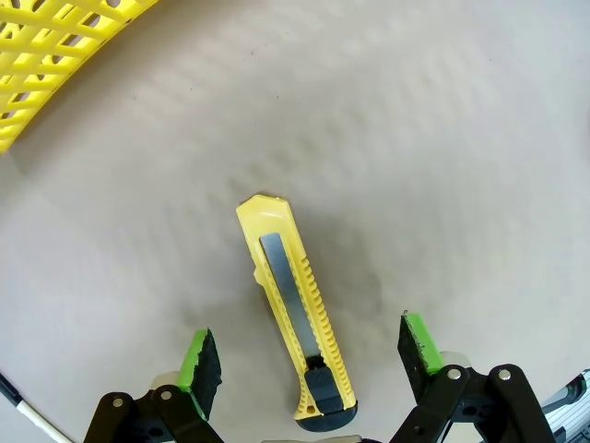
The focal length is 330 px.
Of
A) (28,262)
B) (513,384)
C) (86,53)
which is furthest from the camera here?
(28,262)

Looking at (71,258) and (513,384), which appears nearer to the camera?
(513,384)

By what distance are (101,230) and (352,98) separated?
137 millimetres

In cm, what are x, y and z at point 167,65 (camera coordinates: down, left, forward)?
(-7.1, 5.7, 13.0)

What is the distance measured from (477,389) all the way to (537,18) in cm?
18.0

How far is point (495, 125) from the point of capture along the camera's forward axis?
0.444 feet

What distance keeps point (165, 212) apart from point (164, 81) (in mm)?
61

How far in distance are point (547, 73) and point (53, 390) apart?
38.9 centimetres

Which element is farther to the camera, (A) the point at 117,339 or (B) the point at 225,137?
(A) the point at 117,339

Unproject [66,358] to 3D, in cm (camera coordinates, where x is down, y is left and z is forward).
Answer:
(9.2, 15.5, 17.8)

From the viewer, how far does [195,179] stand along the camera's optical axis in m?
0.14

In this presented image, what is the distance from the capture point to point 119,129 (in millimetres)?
138

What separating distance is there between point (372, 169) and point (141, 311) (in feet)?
0.46

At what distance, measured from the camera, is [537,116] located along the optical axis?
0.13 meters

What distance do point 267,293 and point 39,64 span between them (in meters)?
0.14

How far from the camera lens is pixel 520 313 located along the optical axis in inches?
6.45

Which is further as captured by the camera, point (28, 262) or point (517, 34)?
point (28, 262)

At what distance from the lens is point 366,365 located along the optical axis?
172 mm

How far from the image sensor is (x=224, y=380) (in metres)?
0.18

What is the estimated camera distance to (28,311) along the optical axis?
0.554 ft

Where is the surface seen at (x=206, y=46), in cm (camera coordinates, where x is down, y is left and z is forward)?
(-7.8, 3.8, 12.8)

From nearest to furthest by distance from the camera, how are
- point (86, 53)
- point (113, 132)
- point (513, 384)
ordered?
1. point (513, 384)
2. point (86, 53)
3. point (113, 132)

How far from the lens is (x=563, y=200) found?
0.474ft
